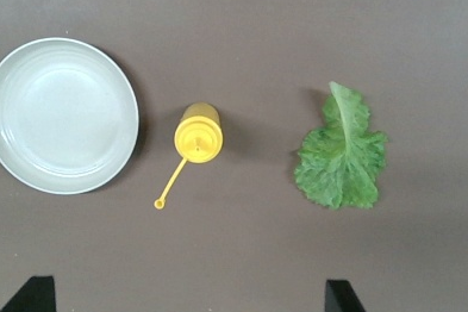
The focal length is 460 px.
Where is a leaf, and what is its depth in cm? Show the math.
Position in the image: (342, 155)
Edges: (325, 206), (366, 106)
Apparent size = √((366 - 325)² + (206 - 106)²) = 108 px
Actual size ≈ 14.0 cm
Depth = focal length · actual size / apparent size = 460 · 14.0 / 108 = 59.6 cm
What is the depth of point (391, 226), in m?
0.612
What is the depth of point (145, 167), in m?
0.608
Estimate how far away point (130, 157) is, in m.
0.607
